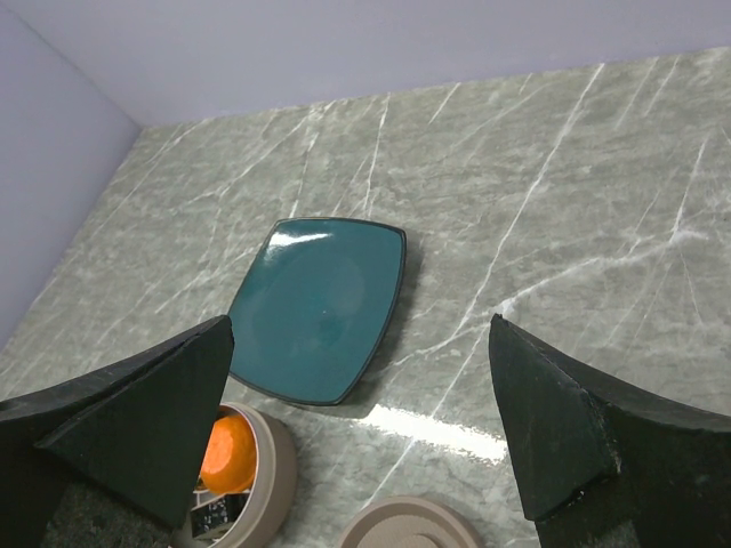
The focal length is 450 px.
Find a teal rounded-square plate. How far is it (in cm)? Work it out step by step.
Position in the image: (313, 305)
Edge pixels: (280, 397), (343, 219)
Apparent size = √((343 - 280)² + (397 - 219)²) = 189 px
Physical size ≈ 18.4 cm
Depth = focal length · physical size / apparent size = 450 · 18.4 / 189 = 43.8 cm
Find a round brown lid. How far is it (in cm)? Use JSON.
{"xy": [396, 522], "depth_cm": 31.1}
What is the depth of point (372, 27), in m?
0.50
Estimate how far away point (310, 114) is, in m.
0.62
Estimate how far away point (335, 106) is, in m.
0.60
